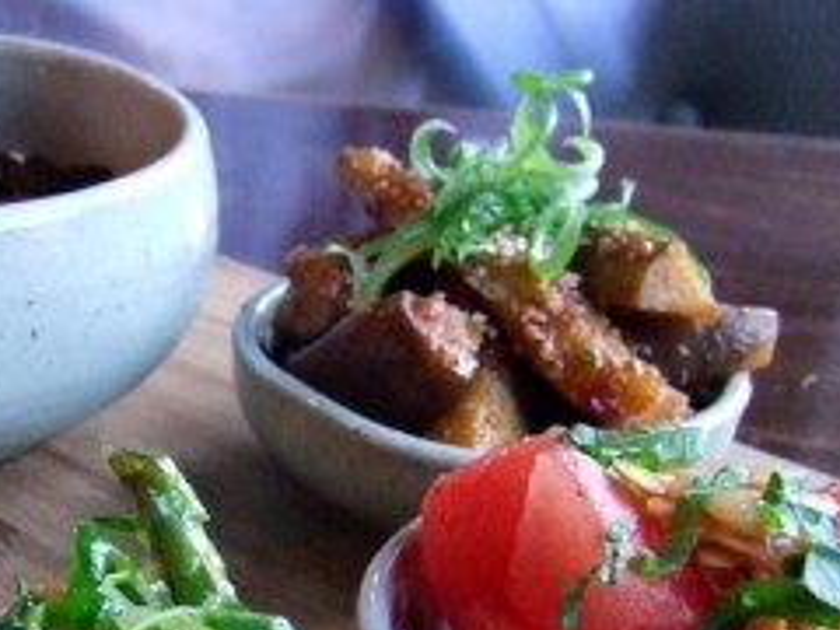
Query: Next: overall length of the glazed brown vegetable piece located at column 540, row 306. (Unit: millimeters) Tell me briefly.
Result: Around 67 mm long.
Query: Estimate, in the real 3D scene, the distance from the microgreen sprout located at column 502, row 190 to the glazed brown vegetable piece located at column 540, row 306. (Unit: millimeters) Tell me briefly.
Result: About 22 mm, straight-line.
